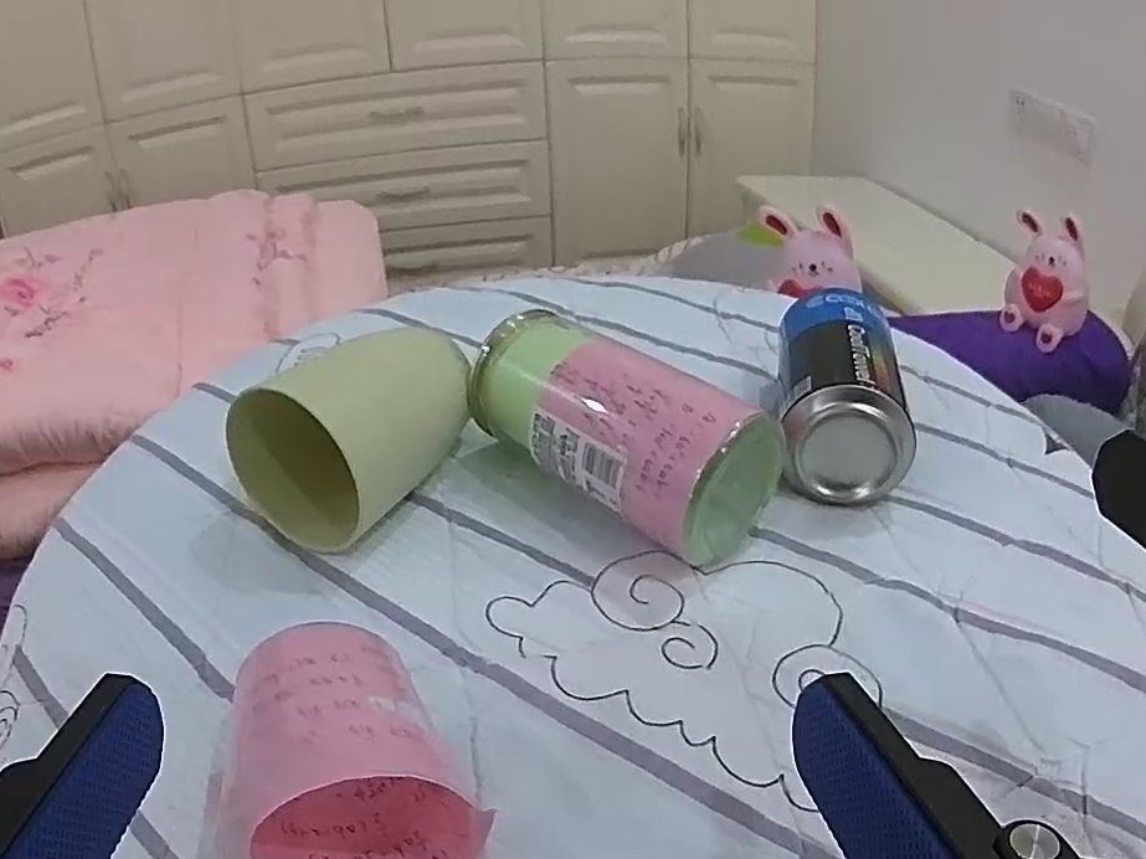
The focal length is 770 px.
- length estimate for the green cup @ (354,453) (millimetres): 117
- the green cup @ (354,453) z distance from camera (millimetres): 291
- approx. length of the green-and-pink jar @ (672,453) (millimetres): 143
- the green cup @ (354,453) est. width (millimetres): 71
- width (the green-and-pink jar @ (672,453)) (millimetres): 61
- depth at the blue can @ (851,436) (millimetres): 298
